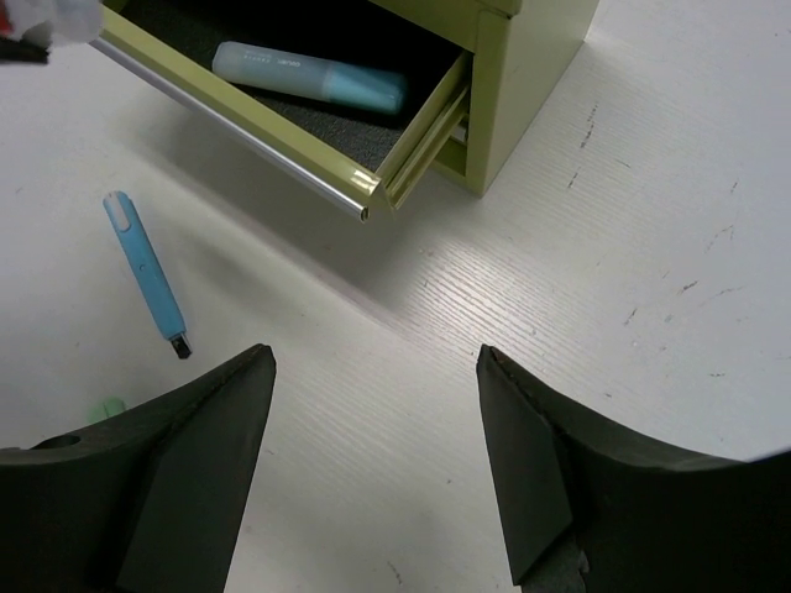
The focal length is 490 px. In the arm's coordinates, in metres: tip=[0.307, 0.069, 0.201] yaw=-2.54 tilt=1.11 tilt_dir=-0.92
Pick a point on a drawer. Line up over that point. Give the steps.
Drawer: pixel (284, 156)
Where the gripper would land: (413, 388)
Error right in the picture ≈ -0.051 m
Error up in the picture ≈ 0.101 m
Picture right, in the arm's axes = (cos(yaw), sin(yaw)) = (cos(-2.54), sin(-2.54)) = (-0.824, -0.566)
Picture up, in the arm's axes = (-sin(yaw), cos(yaw)) = (0.566, -0.824)
Move = error right * picture right + error up * picture up = -0.051 * (-0.824, -0.566) + 0.101 * (0.566, -0.824) = (0.099, -0.054) m
Goal = tip + move = (0.307, 0.069) + (0.099, -0.054) = (0.406, 0.015) m
Distance to move = sqrt(0.099^2 + (-0.054)^2) = 0.113 m
Lined up before the move (within 0.02 m)? 0.113 >= 0.02, so no
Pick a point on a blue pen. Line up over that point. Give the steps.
Blue pen: pixel (146, 272)
Where the gripper would land: (413, 388)
Error right in the picture ≈ -0.199 m
Error up in the picture ≈ 0.085 m
Picture right, in the arm's axes = (cos(yaw), sin(yaw)) = (cos(-2.54), sin(-2.54)) = (-0.824, -0.566)
Picture up, in the arm's axes = (-sin(yaw), cos(yaw)) = (0.566, -0.824)
Move = error right * picture right + error up * picture up = -0.199 * (-0.824, -0.566) + 0.085 * (0.566, -0.824) = (0.212, 0.043) m
Goal = tip + move = (0.307, 0.069) + (0.212, 0.043) = (0.519, 0.112) m
Distance to move = sqrt(0.212^2 + 0.043^2) = 0.216 m
Lined up before the move (within 0.02 m)? 0.216 >= 0.02, so no
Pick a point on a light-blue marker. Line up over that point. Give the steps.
Light-blue marker: pixel (309, 74)
Where the gripper would land: (413, 388)
Error right in the picture ≈ -0.051 m
Error up in the picture ≈ 0.170 m
Picture right, in the arm's axes = (cos(yaw), sin(yaw)) = (cos(-2.54), sin(-2.54)) = (-0.824, -0.566)
Picture up, in the arm's axes = (-sin(yaw), cos(yaw)) = (0.566, -0.824)
Move = error right * picture right + error up * picture up = -0.051 * (-0.824, -0.566) + 0.170 * (0.566, -0.824) = (0.138, -0.111) m
Goal = tip + move = (0.307, 0.069) + (0.138, -0.111) = (0.445, -0.042) m
Distance to move = sqrt(0.138^2 + (-0.111)^2) = 0.177 m
Lined up before the move (within 0.02 m)? 0.177 >= 0.02, so no
